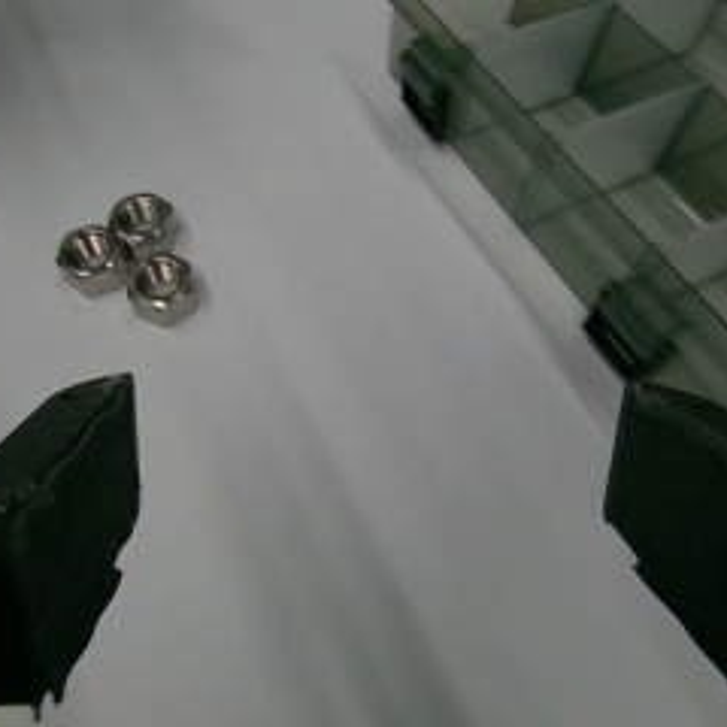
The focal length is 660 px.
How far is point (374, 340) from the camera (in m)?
0.217
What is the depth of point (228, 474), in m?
0.197
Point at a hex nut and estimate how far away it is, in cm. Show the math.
Location: (140, 219)
Edges: (110, 227), (174, 227)
Apparent span = 174 - 110 = 64 px
Physical span ≈ 2.2 cm
Depth = focal length × physical span / apparent span = 660 × 2.2 / 64 = 22.7 cm
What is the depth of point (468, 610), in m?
0.178
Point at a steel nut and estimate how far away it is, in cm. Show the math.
Location: (159, 292)
Edges: (162, 255), (162, 325)
Apparent span = 325 - 255 = 70 px
Physical span ≈ 2.4 cm
Depth = focal length × physical span / apparent span = 660 × 2.4 / 70 = 22.6 cm
